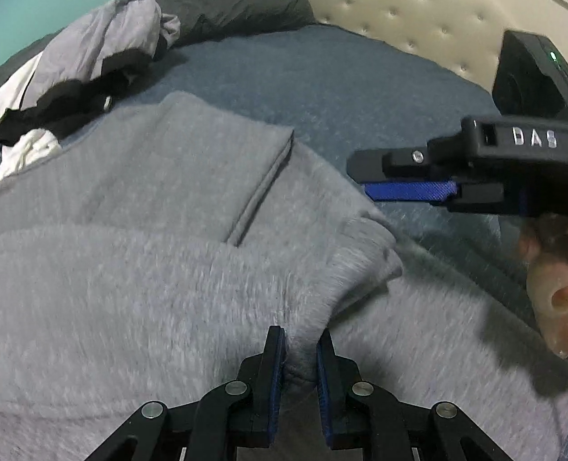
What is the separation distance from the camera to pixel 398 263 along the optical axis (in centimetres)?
18.4

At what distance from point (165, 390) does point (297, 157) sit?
239 millimetres

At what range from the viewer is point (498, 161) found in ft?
0.30

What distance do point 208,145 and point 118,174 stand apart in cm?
9.8

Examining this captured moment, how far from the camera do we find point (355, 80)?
0.50 m

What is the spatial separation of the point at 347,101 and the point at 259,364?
0.43m

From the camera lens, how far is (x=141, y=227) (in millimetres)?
196

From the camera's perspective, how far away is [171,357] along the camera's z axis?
5.05 inches

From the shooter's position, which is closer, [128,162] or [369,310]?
[369,310]

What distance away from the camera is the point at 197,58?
58.1 centimetres

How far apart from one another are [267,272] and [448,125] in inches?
17.28

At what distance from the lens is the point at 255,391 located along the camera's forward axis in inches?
2.85

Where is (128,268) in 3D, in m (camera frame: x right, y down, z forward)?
(-0.103, 0.022, 0.161)

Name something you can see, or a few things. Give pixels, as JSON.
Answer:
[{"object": "tufted cream headboard", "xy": [408, 15]}]

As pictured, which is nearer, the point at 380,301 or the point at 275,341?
the point at 275,341

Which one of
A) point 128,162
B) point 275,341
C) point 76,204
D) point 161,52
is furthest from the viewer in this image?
point 161,52

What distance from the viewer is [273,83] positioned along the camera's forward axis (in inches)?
17.63

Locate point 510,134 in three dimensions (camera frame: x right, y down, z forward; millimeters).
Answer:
(99, -47, 86)
